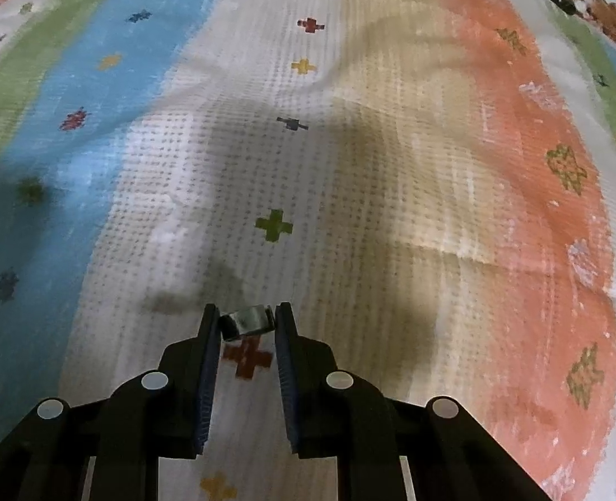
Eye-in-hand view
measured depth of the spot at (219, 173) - 0.157 metres
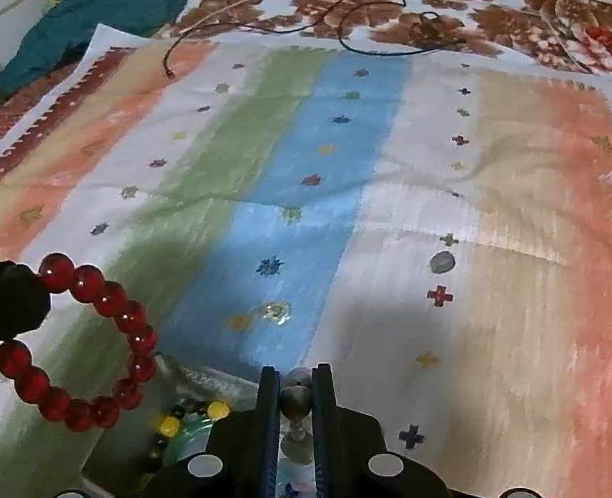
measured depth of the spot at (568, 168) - 0.415 metres
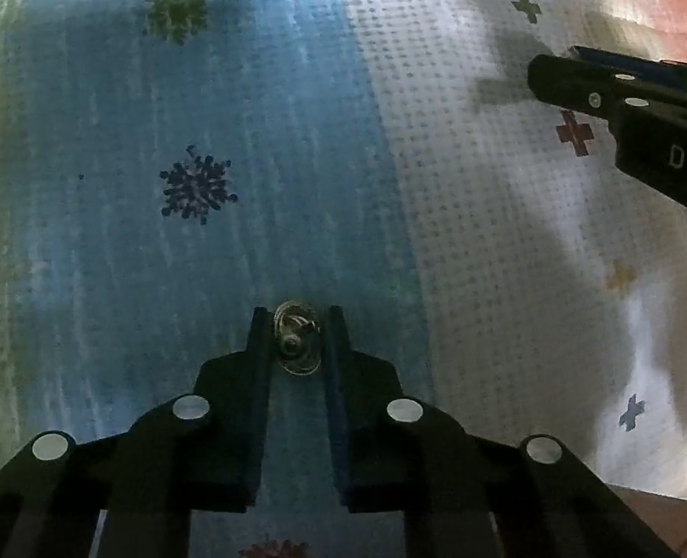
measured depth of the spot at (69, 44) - 0.111 metres
